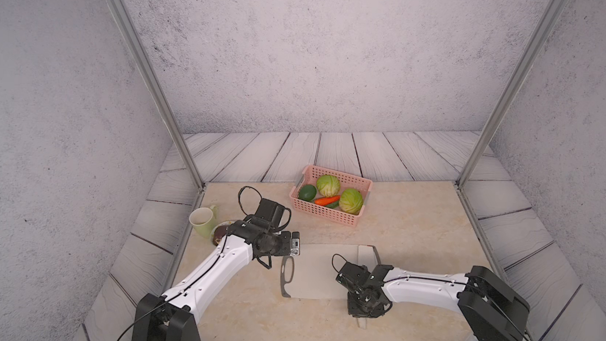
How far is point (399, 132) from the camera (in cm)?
108.1
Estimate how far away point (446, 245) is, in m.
1.029
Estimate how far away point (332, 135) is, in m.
1.089
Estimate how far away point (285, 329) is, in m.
0.836
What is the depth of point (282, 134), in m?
1.087
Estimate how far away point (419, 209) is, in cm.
114.3
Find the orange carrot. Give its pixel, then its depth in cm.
(322, 202), 112.9 cm
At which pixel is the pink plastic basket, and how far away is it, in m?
(311, 173), 1.221 m
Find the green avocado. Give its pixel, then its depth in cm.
(307, 192), 114.4 cm
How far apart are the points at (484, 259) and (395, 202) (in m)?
0.380
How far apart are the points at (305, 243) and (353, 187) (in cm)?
32.9
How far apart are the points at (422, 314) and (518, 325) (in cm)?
42.8
